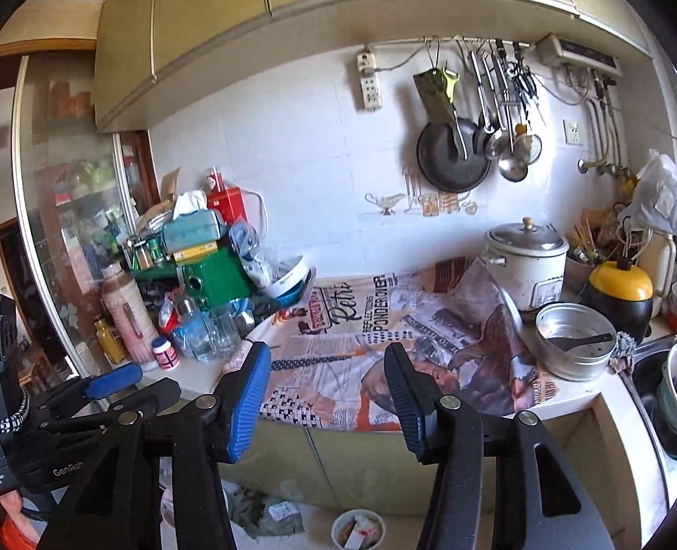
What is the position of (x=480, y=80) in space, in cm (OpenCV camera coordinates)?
(39.5, -53.1, 53.1)

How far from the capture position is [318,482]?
649 mm

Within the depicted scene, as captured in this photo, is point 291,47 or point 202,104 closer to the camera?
point 291,47

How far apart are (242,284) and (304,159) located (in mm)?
455

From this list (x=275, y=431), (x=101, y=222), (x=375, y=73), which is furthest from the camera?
(x=101, y=222)

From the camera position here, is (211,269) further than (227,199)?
No

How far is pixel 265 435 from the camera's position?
0.57 m

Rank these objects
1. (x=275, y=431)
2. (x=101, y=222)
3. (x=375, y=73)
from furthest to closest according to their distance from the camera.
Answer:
(x=101, y=222) > (x=375, y=73) > (x=275, y=431)

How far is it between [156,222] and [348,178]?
66.0 centimetres

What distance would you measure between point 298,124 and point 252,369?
0.86 m

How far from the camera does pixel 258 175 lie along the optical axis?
86.8 cm

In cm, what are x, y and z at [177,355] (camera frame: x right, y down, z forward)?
(-46.9, 23.5, 67.6)

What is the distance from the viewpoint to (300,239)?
3.049 ft

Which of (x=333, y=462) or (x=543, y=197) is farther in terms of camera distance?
(x=543, y=197)

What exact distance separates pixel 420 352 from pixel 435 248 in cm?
39.1

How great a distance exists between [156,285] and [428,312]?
0.82 metres

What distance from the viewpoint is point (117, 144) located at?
73.8 cm

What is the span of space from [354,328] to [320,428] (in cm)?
30.6

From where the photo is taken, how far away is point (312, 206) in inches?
34.49

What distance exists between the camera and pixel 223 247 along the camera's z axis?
80.8 cm

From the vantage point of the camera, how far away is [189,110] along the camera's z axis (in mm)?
805

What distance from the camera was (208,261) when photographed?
0.72 metres

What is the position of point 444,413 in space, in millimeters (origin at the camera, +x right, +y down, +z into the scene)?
(33, 42, 71)
